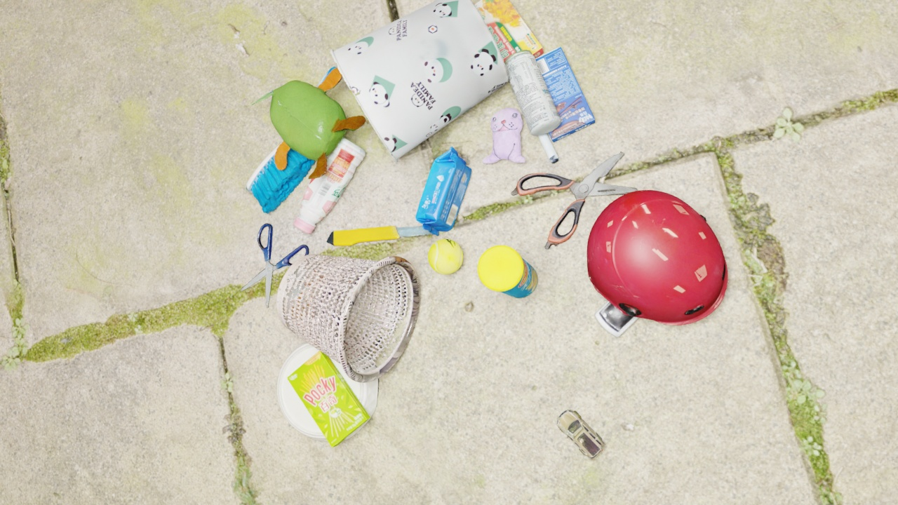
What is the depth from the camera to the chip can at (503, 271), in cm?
107.4
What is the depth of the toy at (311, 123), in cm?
121.1
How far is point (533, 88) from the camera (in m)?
1.124
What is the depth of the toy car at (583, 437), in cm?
110.2
